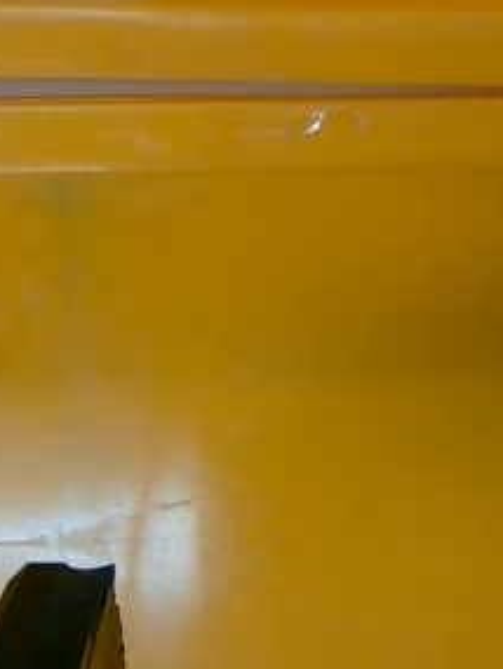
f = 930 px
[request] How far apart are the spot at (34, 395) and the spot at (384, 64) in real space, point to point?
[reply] 158 mm
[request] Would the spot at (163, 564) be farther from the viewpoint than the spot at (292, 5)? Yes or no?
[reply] yes
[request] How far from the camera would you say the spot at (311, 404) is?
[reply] 285 mm
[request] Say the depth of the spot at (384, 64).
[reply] 177 mm
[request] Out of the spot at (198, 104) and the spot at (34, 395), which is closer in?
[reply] the spot at (198, 104)
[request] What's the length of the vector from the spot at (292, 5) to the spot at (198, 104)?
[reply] 30 mm
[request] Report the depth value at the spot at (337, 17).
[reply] 174 mm
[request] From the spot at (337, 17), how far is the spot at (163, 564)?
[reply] 196 mm
